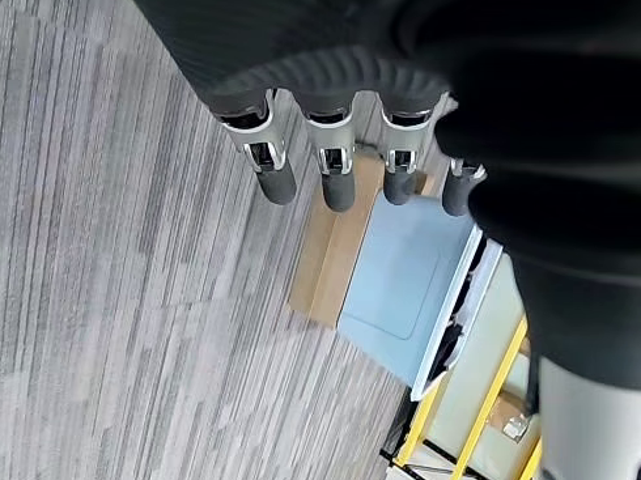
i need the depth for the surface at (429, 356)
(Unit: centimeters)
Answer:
75.4
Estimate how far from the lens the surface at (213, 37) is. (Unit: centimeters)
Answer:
8.4
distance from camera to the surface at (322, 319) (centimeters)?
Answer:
97.3
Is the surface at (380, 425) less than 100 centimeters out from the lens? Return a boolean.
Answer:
False
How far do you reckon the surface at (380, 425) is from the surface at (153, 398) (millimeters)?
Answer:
1551
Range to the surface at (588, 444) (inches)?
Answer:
2.4
